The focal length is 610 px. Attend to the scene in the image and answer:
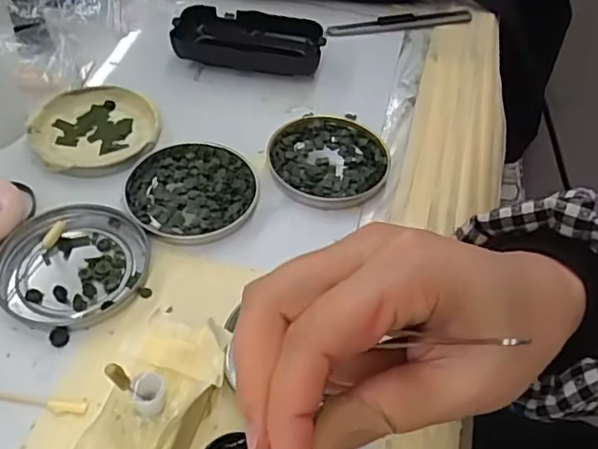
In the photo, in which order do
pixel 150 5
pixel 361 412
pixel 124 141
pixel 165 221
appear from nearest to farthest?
pixel 361 412 < pixel 165 221 < pixel 124 141 < pixel 150 5

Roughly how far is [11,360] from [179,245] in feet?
0.339

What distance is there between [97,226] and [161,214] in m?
0.037

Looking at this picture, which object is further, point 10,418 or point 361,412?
point 10,418

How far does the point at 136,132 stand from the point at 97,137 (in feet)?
0.085

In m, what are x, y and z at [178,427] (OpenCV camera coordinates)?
(-0.049, 0.084, 0.253)

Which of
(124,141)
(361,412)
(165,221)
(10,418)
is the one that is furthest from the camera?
(124,141)

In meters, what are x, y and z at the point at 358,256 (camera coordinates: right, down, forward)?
(0.019, 0.011, 0.196)

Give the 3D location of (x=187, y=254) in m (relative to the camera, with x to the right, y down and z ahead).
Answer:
(-0.064, 0.017, 0.352)

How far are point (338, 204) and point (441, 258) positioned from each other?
0.632 ft

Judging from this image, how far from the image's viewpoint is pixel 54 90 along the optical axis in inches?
16.54

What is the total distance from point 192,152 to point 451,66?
225 mm

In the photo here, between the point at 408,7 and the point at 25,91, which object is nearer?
the point at 25,91

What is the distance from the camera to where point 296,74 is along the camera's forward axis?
465 mm

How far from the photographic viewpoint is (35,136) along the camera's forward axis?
0.405 m

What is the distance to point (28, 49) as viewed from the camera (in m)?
0.460

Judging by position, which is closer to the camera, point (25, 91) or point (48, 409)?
point (48, 409)

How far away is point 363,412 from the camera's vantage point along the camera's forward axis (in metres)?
0.189

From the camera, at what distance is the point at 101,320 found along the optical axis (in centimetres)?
32.0

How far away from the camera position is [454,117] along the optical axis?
44.0 cm

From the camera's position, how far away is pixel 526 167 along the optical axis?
4.736 feet

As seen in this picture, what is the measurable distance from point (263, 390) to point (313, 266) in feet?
0.138

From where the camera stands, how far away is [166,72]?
1.532ft
